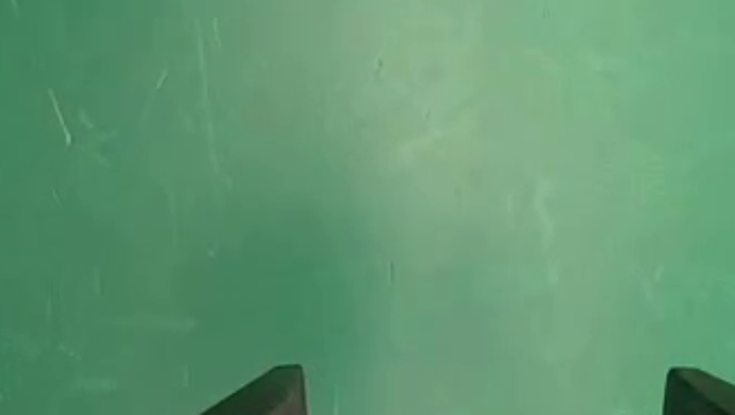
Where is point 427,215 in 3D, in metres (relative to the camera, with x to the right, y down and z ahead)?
(0.019, 0.003, 0.228)

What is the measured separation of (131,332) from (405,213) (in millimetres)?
92

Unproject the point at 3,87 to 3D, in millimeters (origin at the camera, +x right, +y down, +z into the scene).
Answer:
(-106, -35, 221)

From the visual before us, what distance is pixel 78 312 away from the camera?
0.221m

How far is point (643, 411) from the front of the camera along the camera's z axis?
0.764 ft

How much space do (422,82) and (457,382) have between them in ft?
0.317

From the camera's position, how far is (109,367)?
22.2 cm

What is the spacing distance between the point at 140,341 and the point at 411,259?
8.8cm

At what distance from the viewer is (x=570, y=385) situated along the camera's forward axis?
0.231 metres

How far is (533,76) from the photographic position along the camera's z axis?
0.758ft

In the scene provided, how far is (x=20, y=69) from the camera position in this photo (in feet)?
0.725

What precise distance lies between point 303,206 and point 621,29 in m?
0.117

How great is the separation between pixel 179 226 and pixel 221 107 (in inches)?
1.51

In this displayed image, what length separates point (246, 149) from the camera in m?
0.225

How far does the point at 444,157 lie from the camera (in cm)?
22.9

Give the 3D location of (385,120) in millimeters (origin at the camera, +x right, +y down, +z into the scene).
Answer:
(6, -27, 228)

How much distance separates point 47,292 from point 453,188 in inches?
5.04

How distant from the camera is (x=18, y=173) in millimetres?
221
